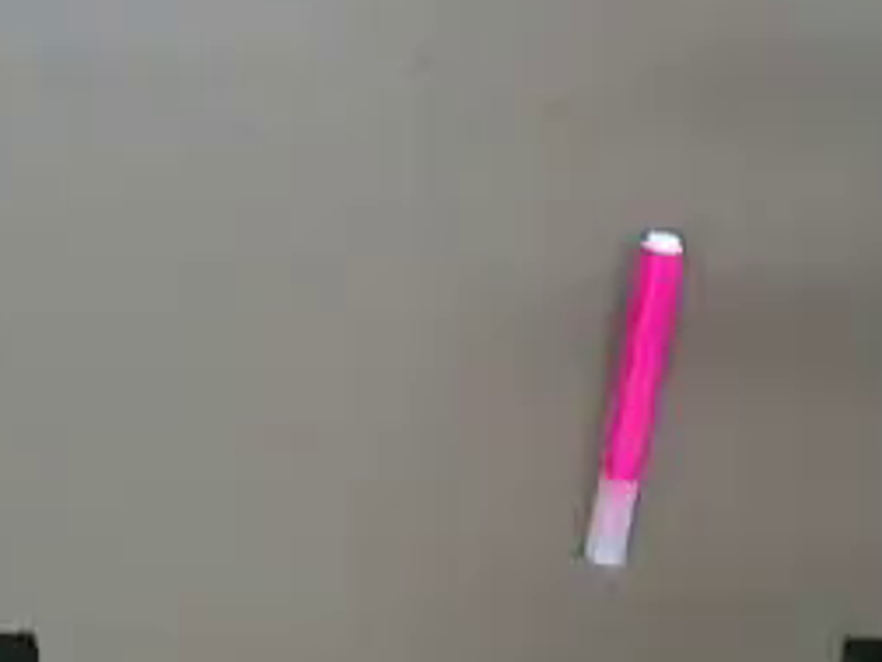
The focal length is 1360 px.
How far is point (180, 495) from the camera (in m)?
0.54
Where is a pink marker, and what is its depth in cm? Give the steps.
Position in the image: (638, 401)
Edge pixels: (603, 566), (665, 232)
Apparent span = √((665 - 603)² + (566 - 232)²) = 340 px
Real span ≈ 13.4 cm
Depth = focal length · real span / apparent span = 1360 · 13.4 / 340 = 53.6 cm
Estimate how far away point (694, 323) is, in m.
0.53
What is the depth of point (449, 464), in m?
0.54
